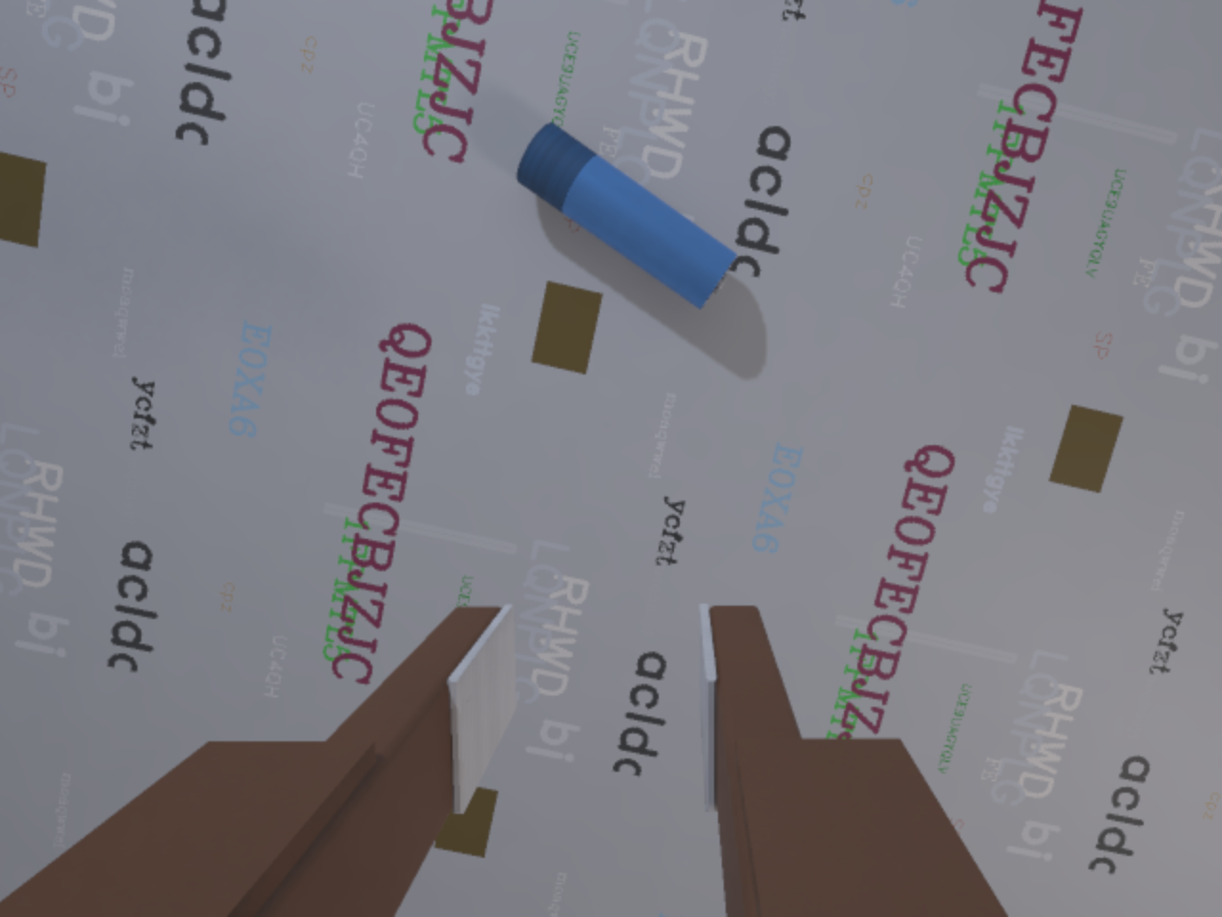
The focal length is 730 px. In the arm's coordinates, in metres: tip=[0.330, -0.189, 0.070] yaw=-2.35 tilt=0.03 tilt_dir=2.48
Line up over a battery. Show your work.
Battery: at (625, 214)
Going straight down, the gripper lands at: (634, 539)
Offset right in the picture ≈ 0.000 m
Offset up in the picture ≈ 0.105 m
Picture right, in the arm's axes = (cos(yaw), sin(yaw)) = (cos(-2.35), sin(-2.35)) = (-0.703, -0.711)
Picture up, in the arm's axes = (-sin(yaw), cos(yaw)) = (0.711, -0.703)
Move = offset right × picture right + offset up × picture up = 0.000 × (-0.703, -0.711) + 0.105 × (0.711, -0.703) = (0.075, -0.074) m
Target = tip + move = (0.330, -0.189) + (0.075, -0.074) = (0.405, -0.263) m
Length of the move = √(0.075² + (-0.074)²) = 0.105 m
Lined up before the move (within 0.02 m)? 0.105 ≥ 0.02, so no
